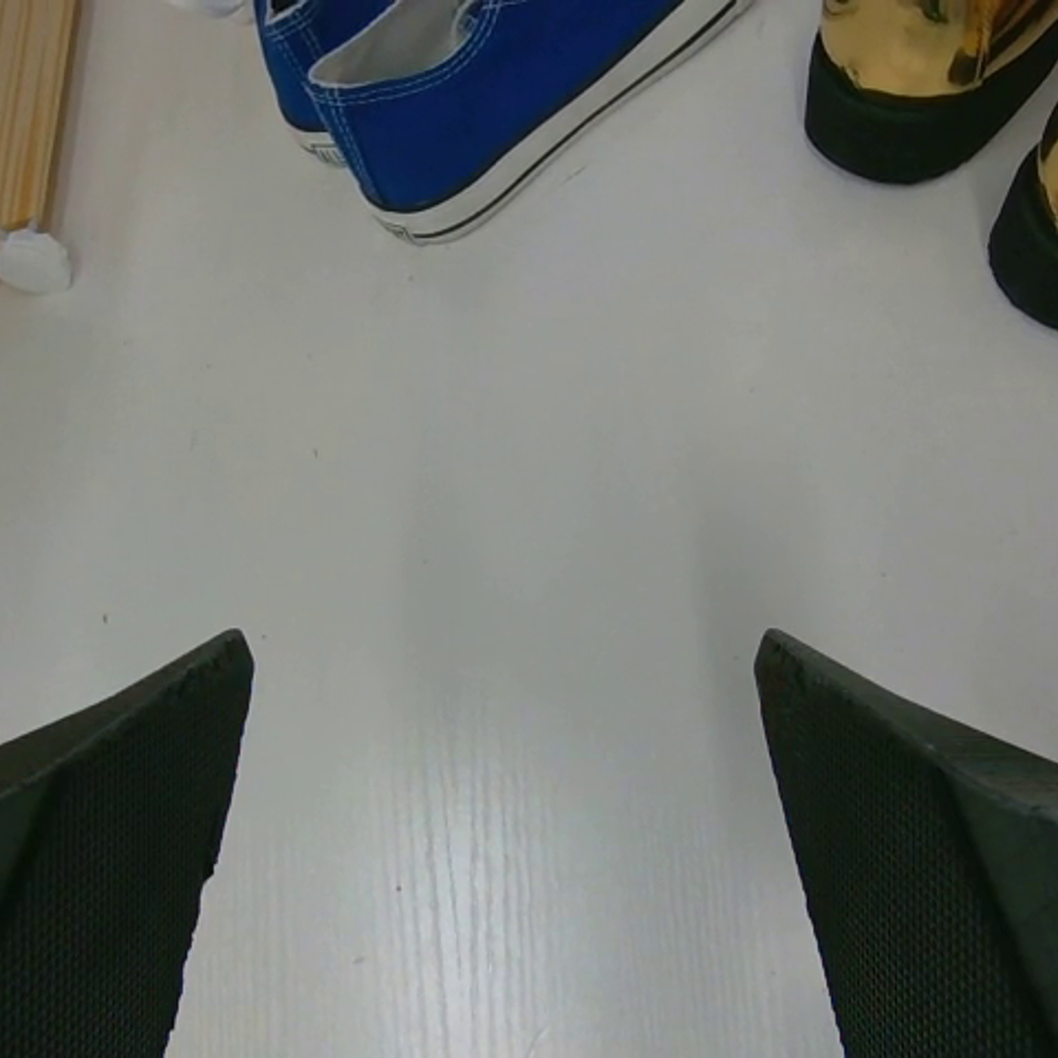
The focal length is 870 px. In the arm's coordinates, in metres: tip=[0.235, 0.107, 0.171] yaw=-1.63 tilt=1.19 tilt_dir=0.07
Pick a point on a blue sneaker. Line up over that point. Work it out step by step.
Blue sneaker: pixel (452, 98)
Where the gripper would land: (643, 725)
Gap right in the picture ≈ -0.053 m
Gap up in the picture ≈ 0.235 m
Picture right, in the arm's axes = (cos(yaw), sin(yaw)) = (cos(-1.63), sin(-1.63)) = (-0.059, -0.998)
Picture up, in the arm's axes = (-sin(yaw), cos(yaw)) = (0.998, -0.059)
Move = gap right * picture right + gap up * picture up = -0.053 * (-0.059, -0.998) + 0.235 * (0.998, -0.059) = (0.238, 0.039) m
Target = tip + move = (0.235, 0.107) + (0.238, 0.039) = (0.473, 0.146) m
Distance to move = sqrt(0.238^2 + 0.039^2) = 0.241 m
Already lined up (within 0.02 m)? 0.241 >= 0.02, so no
